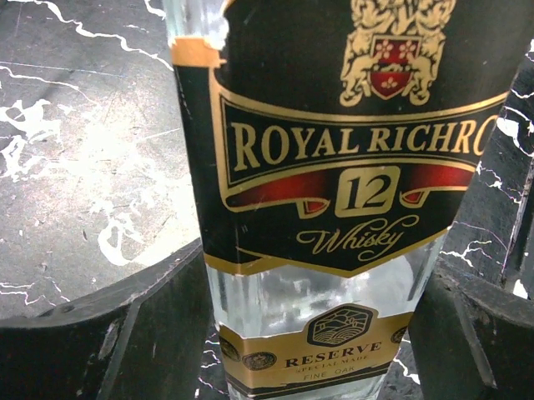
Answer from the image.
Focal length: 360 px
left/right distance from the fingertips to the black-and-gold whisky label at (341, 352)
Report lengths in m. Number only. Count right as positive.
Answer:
+0.01
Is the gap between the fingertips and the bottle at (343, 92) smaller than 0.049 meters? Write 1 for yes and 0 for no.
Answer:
0
